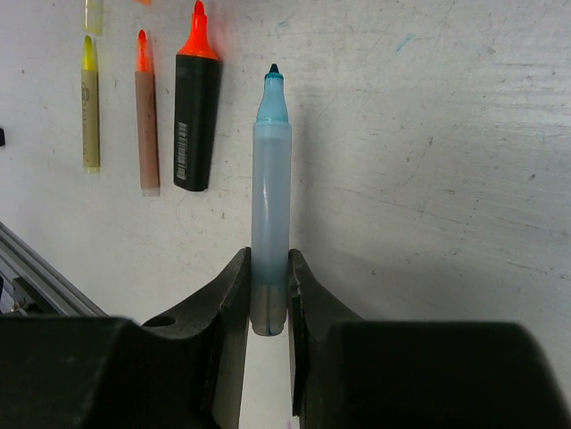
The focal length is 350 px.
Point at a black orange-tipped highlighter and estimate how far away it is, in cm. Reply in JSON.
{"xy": [199, 66], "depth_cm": 18.1}
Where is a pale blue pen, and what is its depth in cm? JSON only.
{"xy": [272, 129], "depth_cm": 12.9}
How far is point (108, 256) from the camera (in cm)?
30.6
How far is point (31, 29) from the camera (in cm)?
34.2
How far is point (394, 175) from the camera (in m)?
0.14
